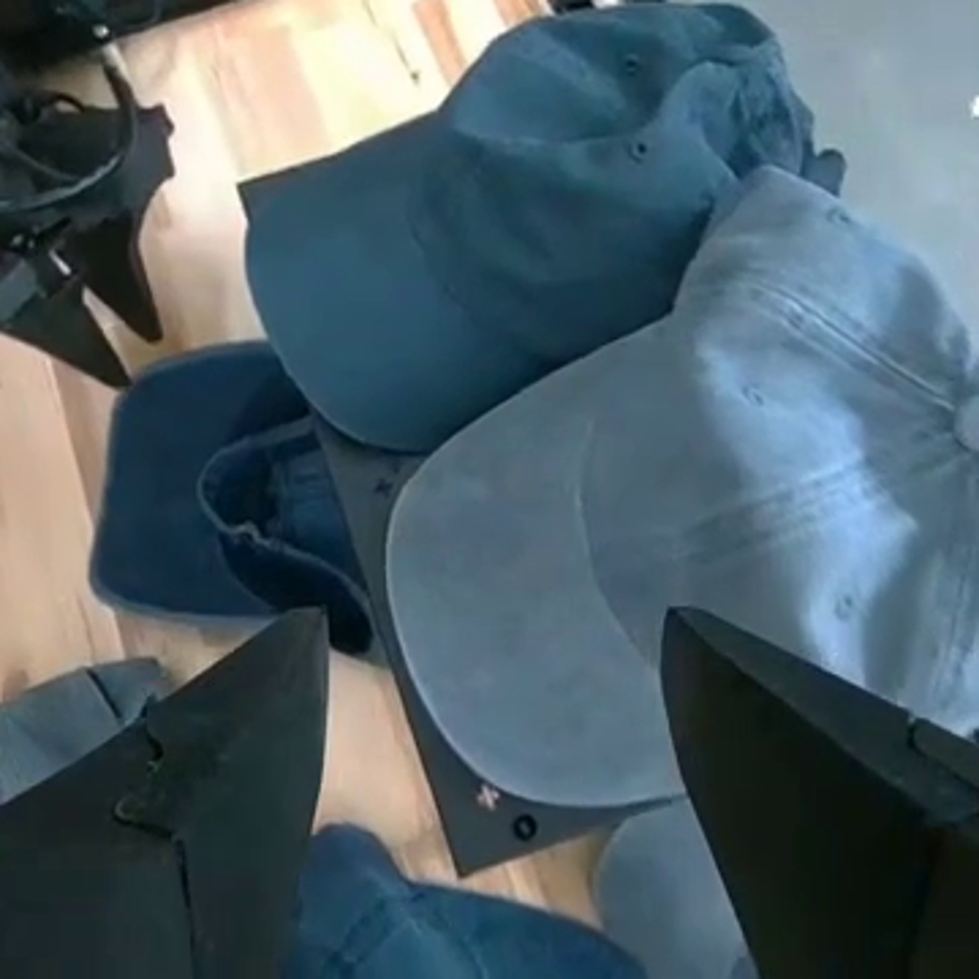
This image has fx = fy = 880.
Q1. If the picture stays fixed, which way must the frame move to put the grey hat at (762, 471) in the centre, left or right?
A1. right

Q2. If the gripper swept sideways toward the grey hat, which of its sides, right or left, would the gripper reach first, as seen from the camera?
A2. left

